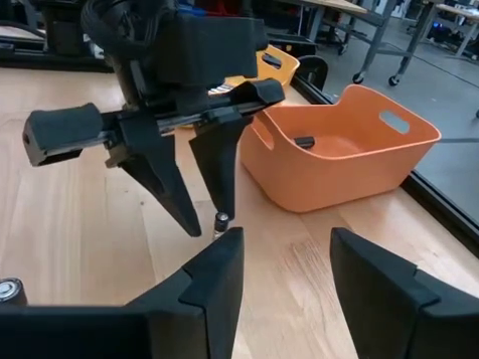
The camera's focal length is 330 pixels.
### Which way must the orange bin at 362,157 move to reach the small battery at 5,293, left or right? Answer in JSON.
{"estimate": "left"}

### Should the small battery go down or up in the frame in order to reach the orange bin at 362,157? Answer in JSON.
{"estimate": "up"}

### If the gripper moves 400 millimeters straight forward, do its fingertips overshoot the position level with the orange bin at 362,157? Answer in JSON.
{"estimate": true}

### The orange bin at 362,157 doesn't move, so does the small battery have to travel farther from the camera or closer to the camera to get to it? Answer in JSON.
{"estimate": "farther"}

